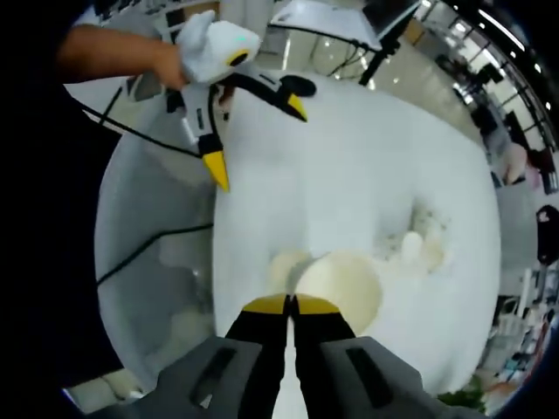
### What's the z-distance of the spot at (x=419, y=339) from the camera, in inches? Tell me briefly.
The depth of the spot at (x=419, y=339) is 11.7 inches.

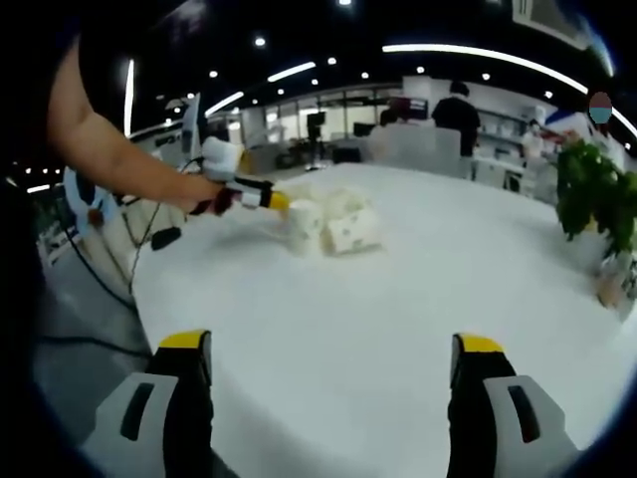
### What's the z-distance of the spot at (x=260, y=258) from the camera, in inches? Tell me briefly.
The depth of the spot at (x=260, y=258) is 14.2 inches.

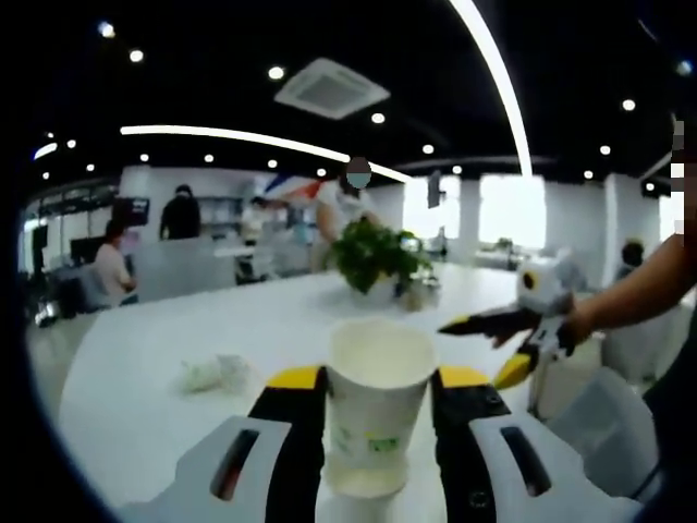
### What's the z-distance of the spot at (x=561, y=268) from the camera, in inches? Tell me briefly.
The depth of the spot at (x=561, y=268) is 8.9 inches.

